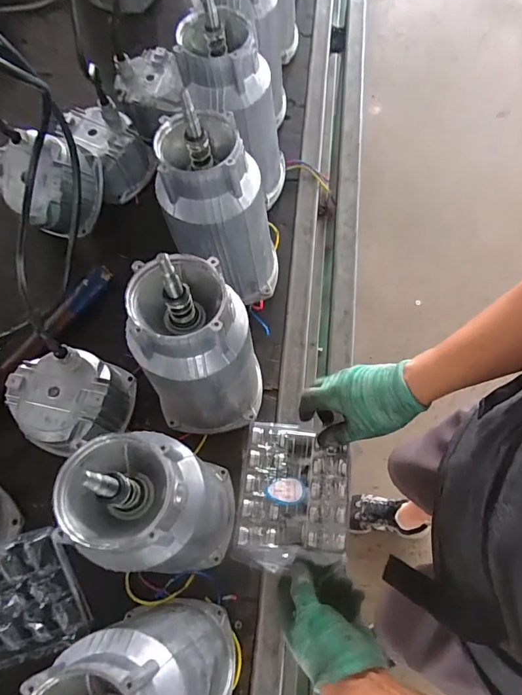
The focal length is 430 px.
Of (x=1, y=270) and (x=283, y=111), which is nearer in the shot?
(x=1, y=270)

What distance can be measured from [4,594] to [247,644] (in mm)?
265

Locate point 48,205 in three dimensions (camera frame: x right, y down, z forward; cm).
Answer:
(-28.7, -18.6, 66.1)

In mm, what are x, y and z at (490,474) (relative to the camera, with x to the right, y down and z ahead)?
(214, 118, 368)

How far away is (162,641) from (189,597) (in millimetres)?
153

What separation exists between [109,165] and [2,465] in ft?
1.483

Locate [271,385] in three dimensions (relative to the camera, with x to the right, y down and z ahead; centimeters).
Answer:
(1.8, 5.7, 59.6)

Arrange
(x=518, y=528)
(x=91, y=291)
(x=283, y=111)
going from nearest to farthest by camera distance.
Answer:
(x=518, y=528) → (x=91, y=291) → (x=283, y=111)

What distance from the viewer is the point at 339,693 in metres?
0.340

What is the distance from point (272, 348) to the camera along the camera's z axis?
614 mm

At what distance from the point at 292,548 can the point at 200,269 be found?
31.1 cm

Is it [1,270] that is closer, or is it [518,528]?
[518,528]

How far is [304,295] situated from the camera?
641mm

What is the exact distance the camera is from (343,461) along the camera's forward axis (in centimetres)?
50.7

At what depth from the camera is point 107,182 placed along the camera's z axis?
721 millimetres

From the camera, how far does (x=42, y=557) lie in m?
0.459

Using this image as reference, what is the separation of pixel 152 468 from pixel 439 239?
1.988 meters

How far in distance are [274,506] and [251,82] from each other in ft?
1.696

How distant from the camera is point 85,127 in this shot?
73.8cm

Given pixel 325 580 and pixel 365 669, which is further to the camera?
pixel 325 580

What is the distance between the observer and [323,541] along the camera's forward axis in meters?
0.450

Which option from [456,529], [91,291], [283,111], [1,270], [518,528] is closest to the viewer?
[518,528]

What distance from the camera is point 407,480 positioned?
2.498ft
